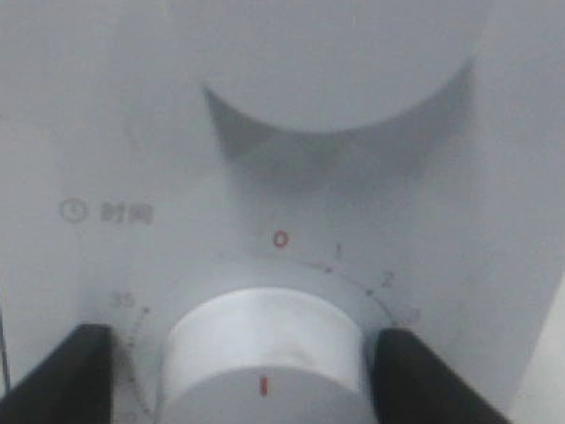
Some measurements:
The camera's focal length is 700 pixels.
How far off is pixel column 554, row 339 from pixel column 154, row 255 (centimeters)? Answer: 24.0
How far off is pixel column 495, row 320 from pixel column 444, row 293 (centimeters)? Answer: 1.2
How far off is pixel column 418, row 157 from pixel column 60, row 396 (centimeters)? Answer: 6.0
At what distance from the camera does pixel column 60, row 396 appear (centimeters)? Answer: 8.7
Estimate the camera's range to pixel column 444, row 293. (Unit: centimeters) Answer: 12.0
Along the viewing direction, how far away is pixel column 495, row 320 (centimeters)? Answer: 12.5
